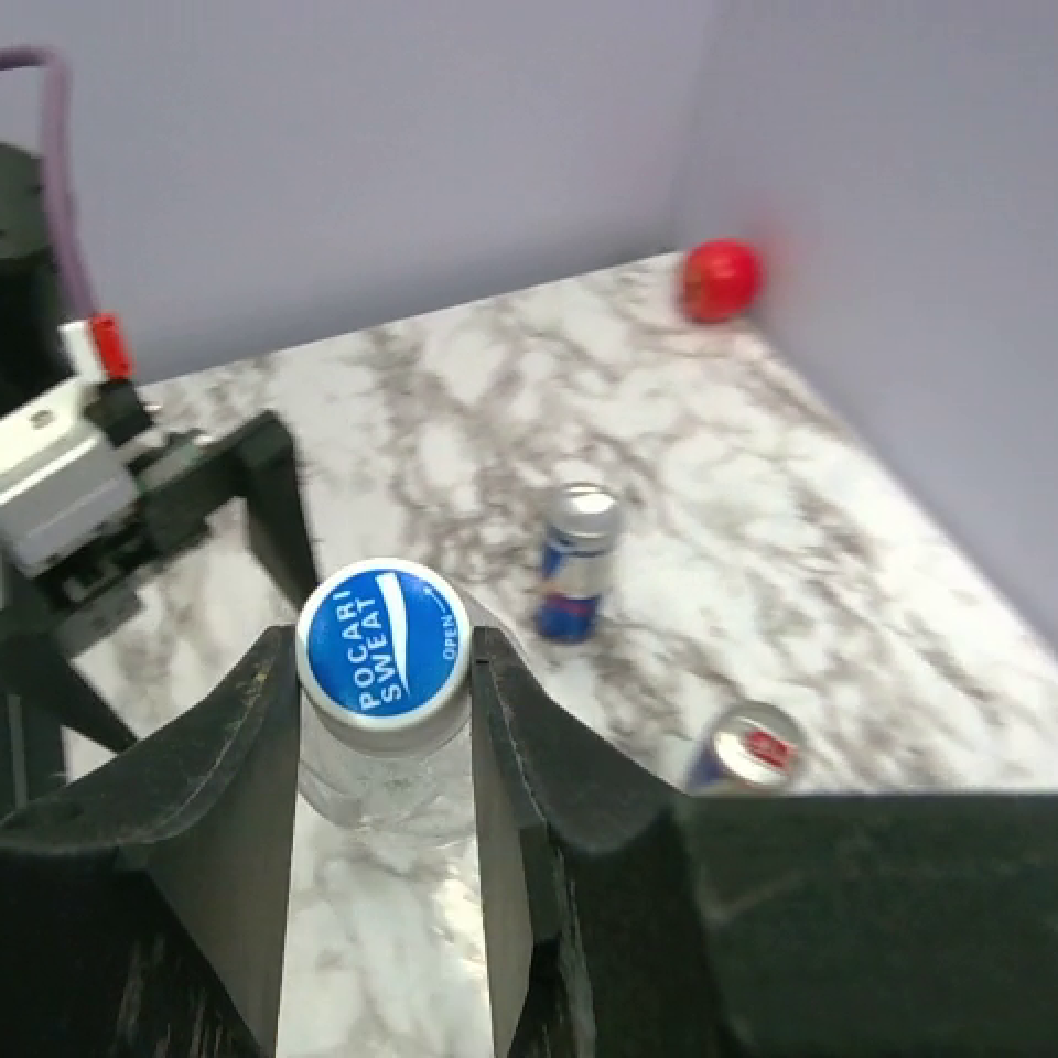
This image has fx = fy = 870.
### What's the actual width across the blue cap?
0.026 meters

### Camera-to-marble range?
0.690 meters

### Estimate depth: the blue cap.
0.136 meters

